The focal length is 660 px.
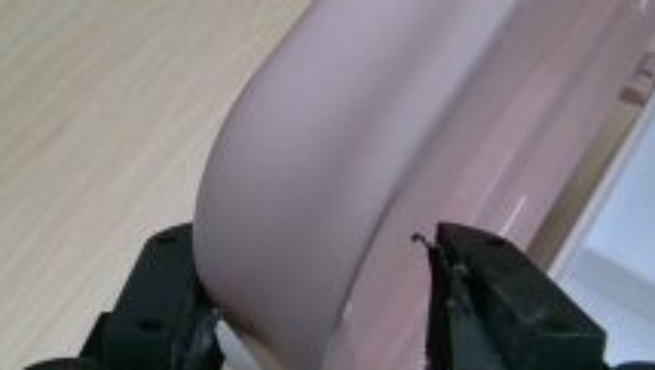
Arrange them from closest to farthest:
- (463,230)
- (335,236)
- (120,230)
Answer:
(335,236) → (463,230) → (120,230)

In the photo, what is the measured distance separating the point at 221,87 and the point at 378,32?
1.124 ft

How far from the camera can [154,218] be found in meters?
0.37

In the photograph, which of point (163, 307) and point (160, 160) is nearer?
point (163, 307)

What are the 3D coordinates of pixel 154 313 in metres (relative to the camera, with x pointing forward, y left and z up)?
(0.078, 0.021, -0.016)

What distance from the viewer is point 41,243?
14.24 inches

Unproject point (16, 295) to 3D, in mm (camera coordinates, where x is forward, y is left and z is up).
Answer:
(347, 171, -60)

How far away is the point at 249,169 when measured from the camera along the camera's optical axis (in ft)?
0.27

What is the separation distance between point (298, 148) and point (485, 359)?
0.118ft

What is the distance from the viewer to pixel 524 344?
79mm

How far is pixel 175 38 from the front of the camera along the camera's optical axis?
43.0 centimetres

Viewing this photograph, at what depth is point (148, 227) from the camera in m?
0.37

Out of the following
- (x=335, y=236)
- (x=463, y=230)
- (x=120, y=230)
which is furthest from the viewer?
(x=120, y=230)

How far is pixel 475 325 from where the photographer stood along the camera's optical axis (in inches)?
3.62

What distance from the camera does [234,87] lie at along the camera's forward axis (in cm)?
41.2

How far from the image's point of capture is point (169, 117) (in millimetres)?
402

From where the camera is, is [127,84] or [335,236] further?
[127,84]

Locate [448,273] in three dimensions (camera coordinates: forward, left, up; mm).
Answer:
(104, -19, -14)

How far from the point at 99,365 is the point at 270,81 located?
0.04 m

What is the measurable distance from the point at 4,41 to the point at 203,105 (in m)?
0.15

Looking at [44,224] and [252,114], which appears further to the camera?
[44,224]

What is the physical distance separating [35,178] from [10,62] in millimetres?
92

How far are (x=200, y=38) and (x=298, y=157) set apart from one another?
0.37 m
